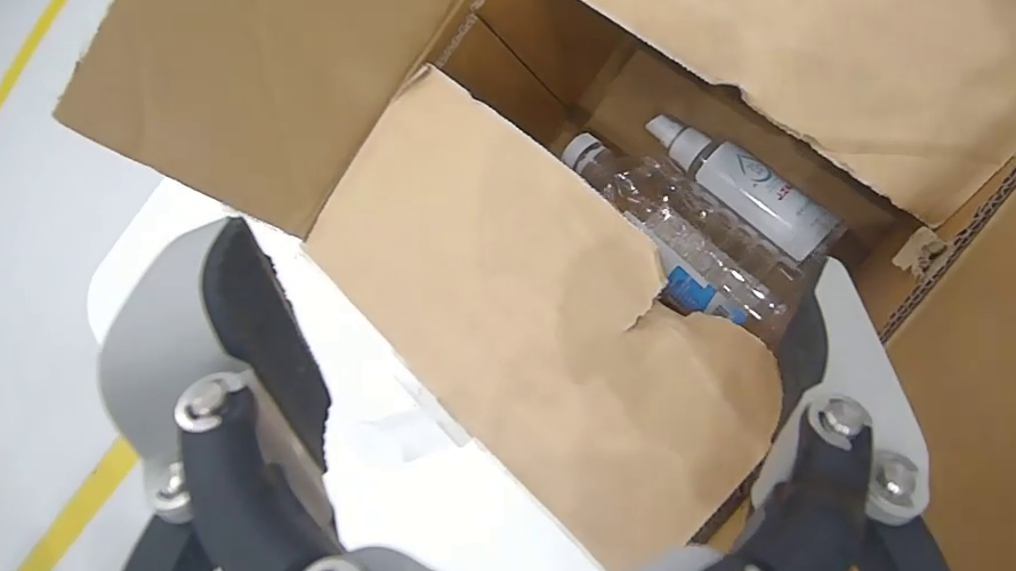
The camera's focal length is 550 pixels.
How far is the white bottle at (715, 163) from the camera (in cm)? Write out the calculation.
Real size ≈ 13.6 cm
Endpoints: (655, 118), (824, 244)
Size in pixels = √((824 − 655)² + (244 − 118)²) = 211 px
Distance from the camera = focal length × real size / size in pixels = 550 × 13.6 / 211 = 35.5 cm
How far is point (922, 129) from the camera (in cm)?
20.8
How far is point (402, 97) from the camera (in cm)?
28.2
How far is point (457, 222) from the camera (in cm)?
26.1
